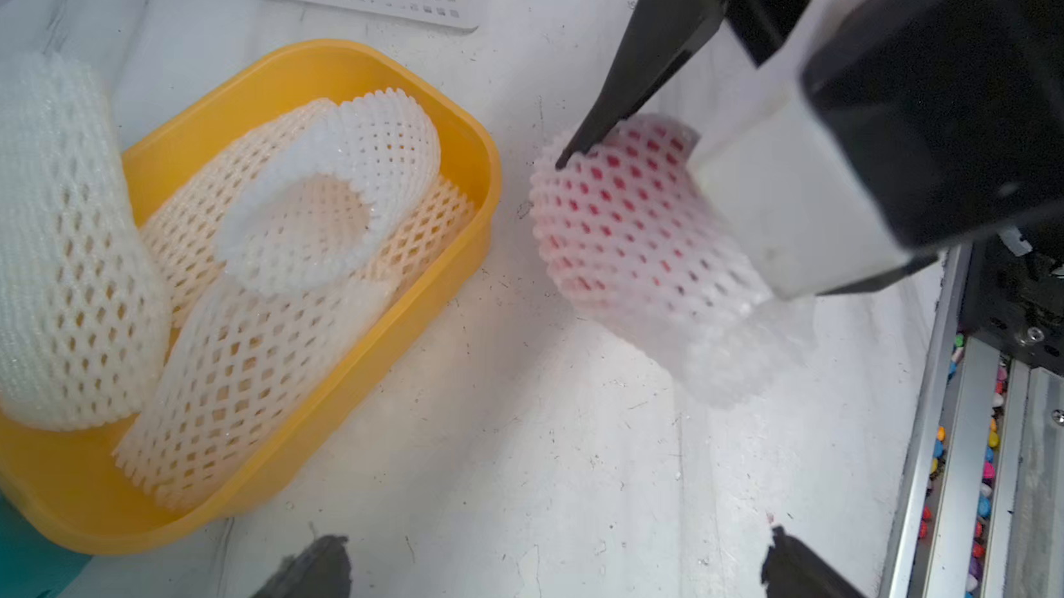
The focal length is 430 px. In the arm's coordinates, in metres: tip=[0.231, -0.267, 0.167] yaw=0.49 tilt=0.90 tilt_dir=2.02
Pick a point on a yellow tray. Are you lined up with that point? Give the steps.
Yellow tray: at (57, 475)
Where the gripper would land if lowered straight down: (550, 542)
Error right in the image ≈ -0.203 m
Error up in the image ≈ 0.025 m
Image right, in the arm's axes = (cos(yaw), sin(yaw)) = (cos(0.49), sin(0.49)) = (0.882, 0.471)
Image up, in the arm's axes = (-sin(yaw), cos(yaw)) = (-0.471, 0.882)
Move = error right × image right + error up × image up = -0.203 × (0.882, 0.471) + 0.025 × (-0.471, 0.882) = (-0.191, -0.074) m
New position = tip + move = (0.231, -0.267) + (-0.191, -0.074) = (0.040, -0.341) m
Distance to move = √((-0.191)² + (-0.074)²) = 0.205 m
Lined up (within 0.02 m)? 0.205 ≥ 0.02, so no
